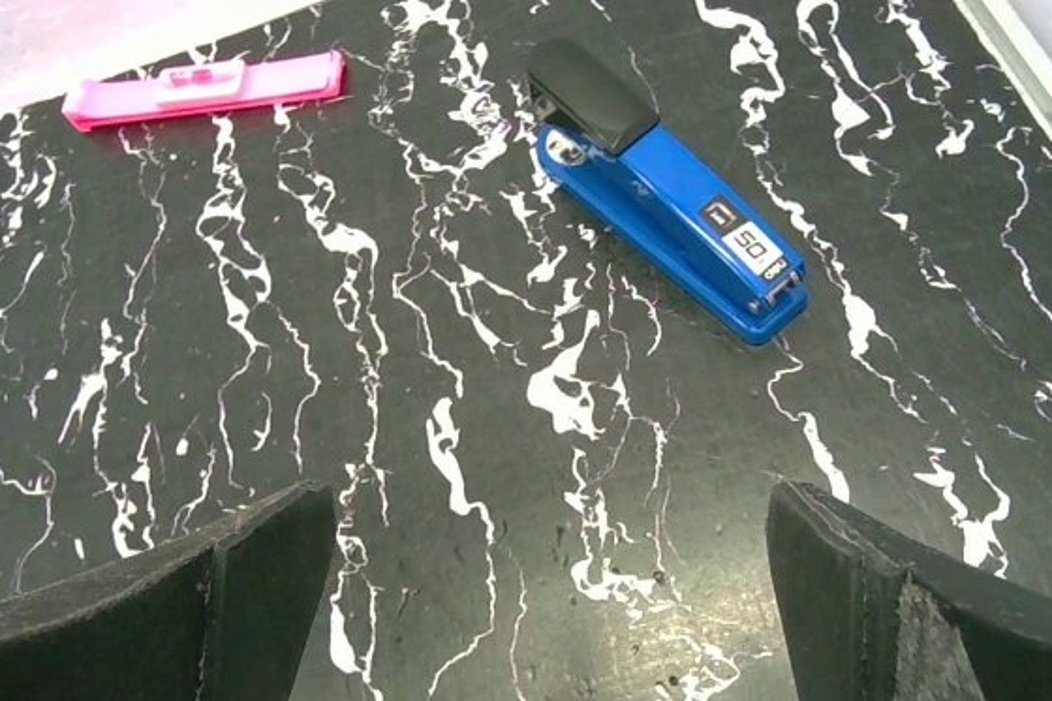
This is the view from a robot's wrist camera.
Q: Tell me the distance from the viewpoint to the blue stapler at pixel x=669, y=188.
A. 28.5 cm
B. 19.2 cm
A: A.
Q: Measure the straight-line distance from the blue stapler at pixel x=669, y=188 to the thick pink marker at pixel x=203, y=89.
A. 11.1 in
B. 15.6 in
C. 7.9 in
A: A.
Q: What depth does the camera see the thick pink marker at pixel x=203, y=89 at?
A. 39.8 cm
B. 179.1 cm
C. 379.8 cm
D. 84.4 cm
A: A.
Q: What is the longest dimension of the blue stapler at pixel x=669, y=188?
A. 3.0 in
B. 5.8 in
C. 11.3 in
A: B.
